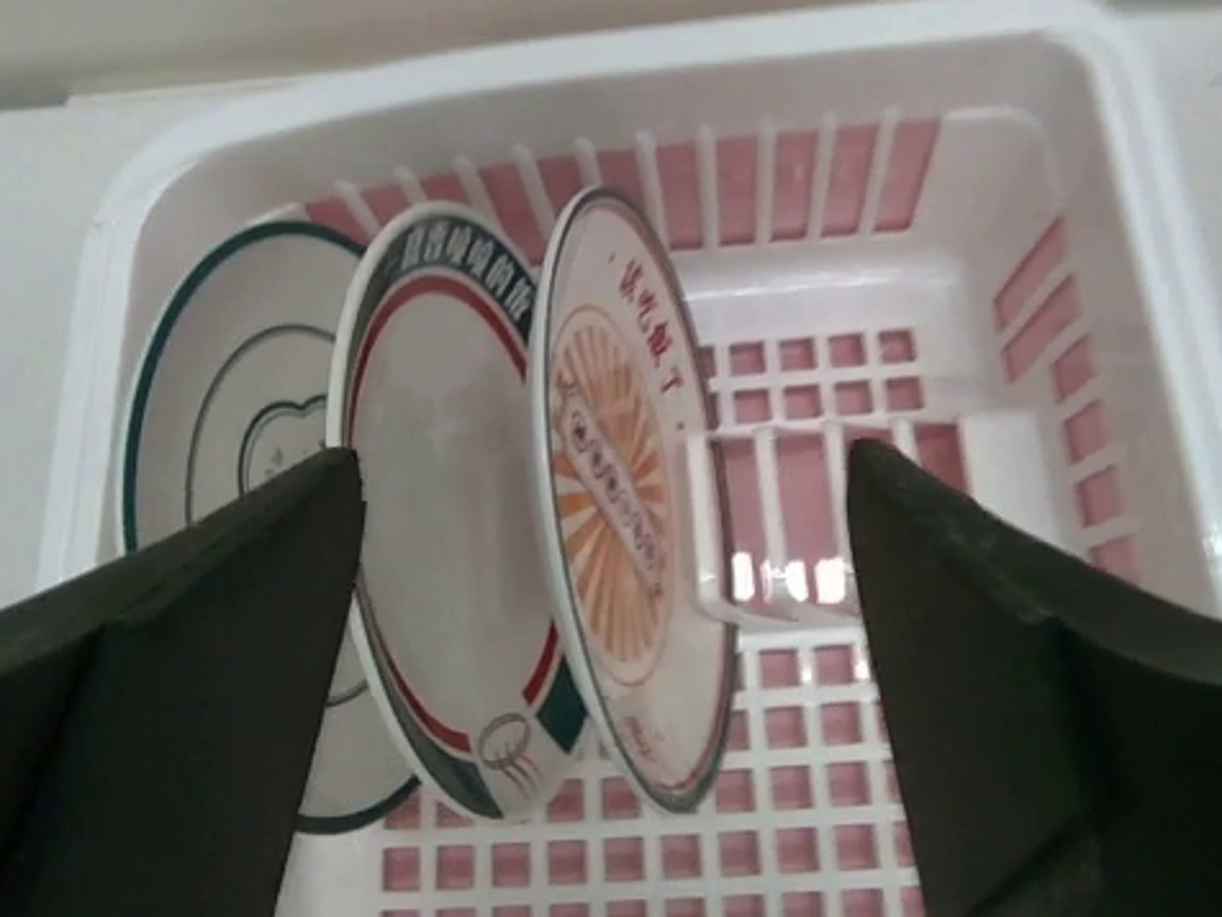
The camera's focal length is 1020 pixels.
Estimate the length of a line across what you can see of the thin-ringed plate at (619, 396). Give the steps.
True size: about 16.4 cm
Edges: (593, 188), (663, 808)
Size in pixels = sqrt((663 - 593)^2 + (808 - 188)^2) = 624 px
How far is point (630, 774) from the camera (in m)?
0.230
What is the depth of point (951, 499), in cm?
11.5
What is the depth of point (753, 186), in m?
0.358
